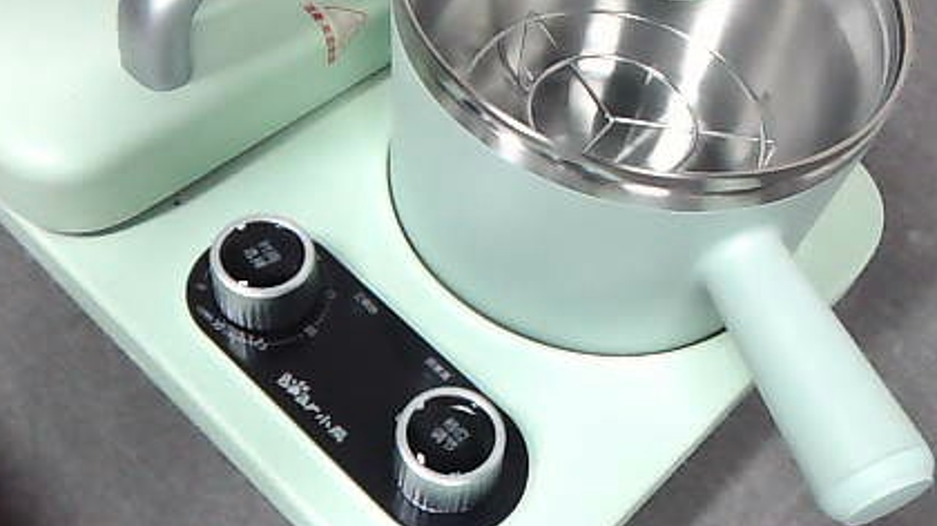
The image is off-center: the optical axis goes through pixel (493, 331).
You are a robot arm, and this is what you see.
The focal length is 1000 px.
Relative to the camera, where is the small knob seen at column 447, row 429? Axes are x right, y down, z forward; units are millimetres.
(-14, 29, 299)

